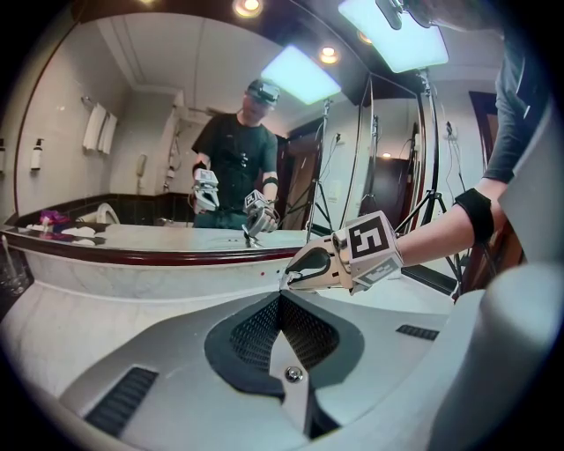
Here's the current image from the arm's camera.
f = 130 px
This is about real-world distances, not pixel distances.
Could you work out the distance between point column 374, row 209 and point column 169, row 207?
Looks like 2429 mm.

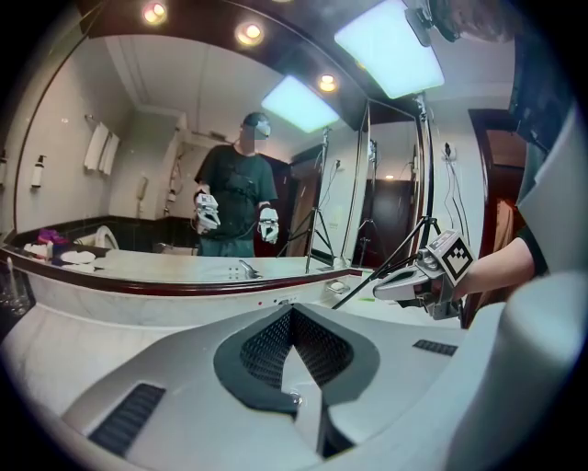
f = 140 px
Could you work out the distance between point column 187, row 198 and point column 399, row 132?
Looks like 2476 mm.

